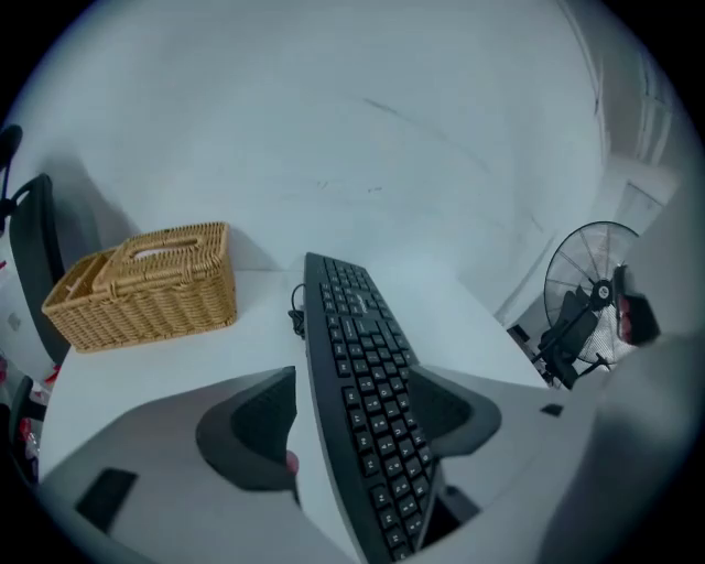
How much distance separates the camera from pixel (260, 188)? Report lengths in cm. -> 21.0 centimeters
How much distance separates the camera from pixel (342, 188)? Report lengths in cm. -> 24.9 centimeters
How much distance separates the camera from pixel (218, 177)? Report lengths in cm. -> 17.7 centimeters
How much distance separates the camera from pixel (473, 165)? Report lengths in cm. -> 27.0 centimeters
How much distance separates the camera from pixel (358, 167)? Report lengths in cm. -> 23.4 centimeters
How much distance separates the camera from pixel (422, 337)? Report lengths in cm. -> 25.8 centimeters
